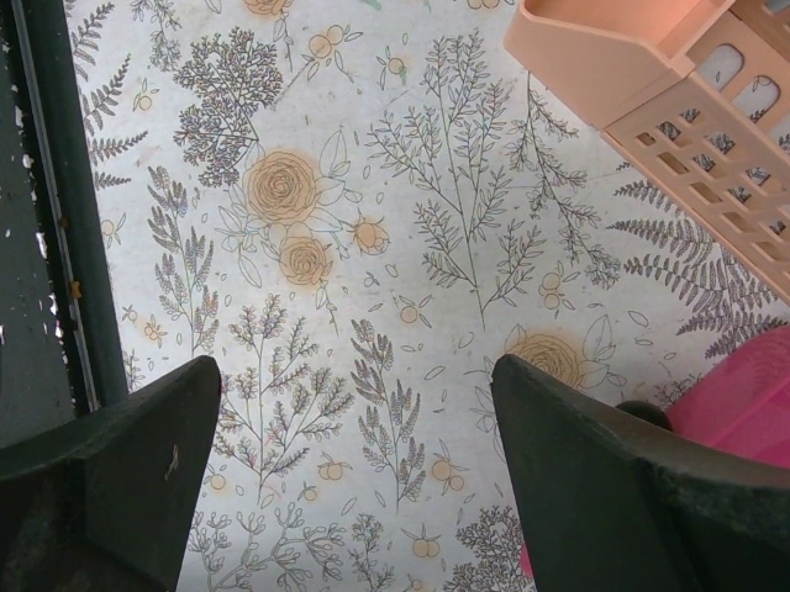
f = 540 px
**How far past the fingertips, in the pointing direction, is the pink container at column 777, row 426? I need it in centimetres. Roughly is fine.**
4 centimetres or so.

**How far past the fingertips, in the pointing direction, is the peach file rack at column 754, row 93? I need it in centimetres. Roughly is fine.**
17 centimetres or so.

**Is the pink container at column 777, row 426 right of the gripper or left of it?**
Pretty sure it's right.

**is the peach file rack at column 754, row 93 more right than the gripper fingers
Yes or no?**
yes

